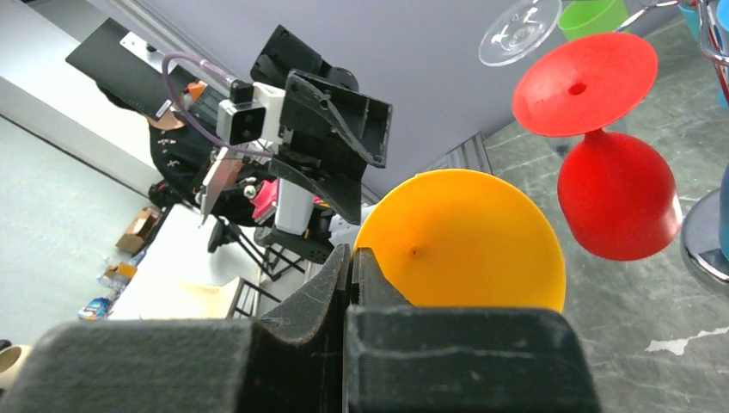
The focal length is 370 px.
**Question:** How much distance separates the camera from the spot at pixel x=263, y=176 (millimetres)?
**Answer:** Maybe 1600 millimetres.

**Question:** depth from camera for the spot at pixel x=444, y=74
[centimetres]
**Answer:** Depth: 74.2 centimetres.

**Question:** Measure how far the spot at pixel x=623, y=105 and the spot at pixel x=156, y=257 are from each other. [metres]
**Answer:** Roughly 3.007 metres.

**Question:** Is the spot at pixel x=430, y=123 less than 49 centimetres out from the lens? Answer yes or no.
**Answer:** No

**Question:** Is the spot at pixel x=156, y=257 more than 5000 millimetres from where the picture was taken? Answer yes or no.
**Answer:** No

